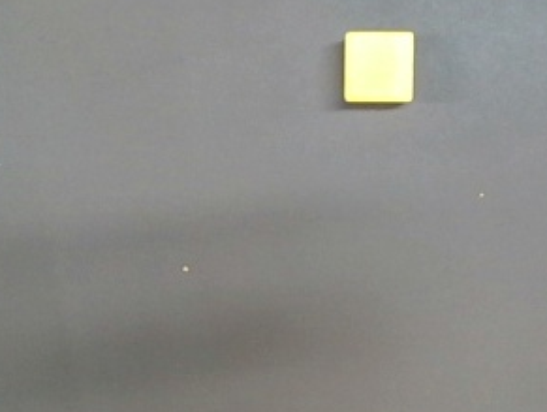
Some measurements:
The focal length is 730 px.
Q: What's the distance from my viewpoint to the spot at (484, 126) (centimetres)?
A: 56.2
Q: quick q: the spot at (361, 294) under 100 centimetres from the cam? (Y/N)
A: Y
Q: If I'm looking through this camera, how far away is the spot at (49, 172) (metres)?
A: 0.609
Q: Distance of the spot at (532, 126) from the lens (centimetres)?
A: 55.7
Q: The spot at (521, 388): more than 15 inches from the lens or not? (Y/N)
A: Y
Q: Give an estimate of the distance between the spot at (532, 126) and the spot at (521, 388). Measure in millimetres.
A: 216
